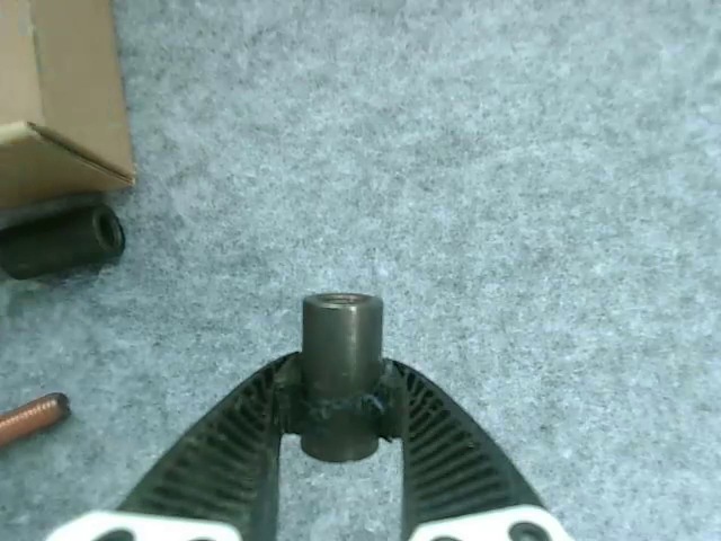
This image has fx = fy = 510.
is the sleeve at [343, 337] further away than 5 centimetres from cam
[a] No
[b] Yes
b
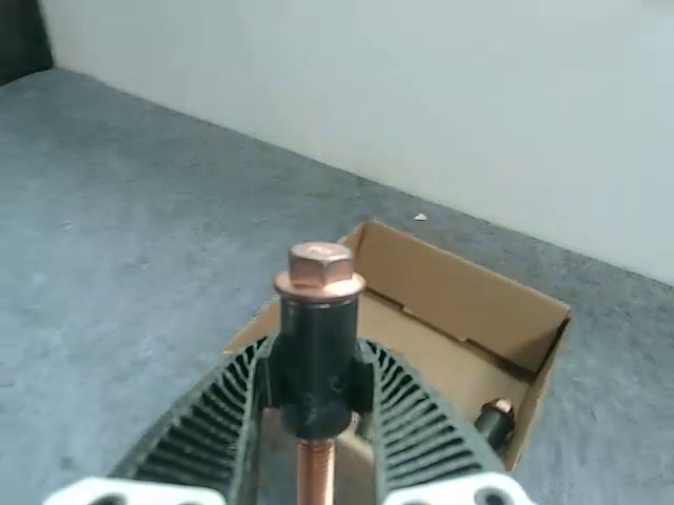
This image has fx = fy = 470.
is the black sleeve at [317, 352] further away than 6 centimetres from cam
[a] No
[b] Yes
b
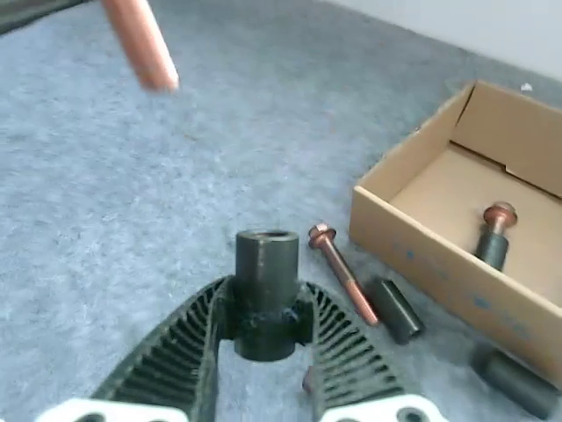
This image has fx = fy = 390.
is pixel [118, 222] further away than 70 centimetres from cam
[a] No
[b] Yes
a
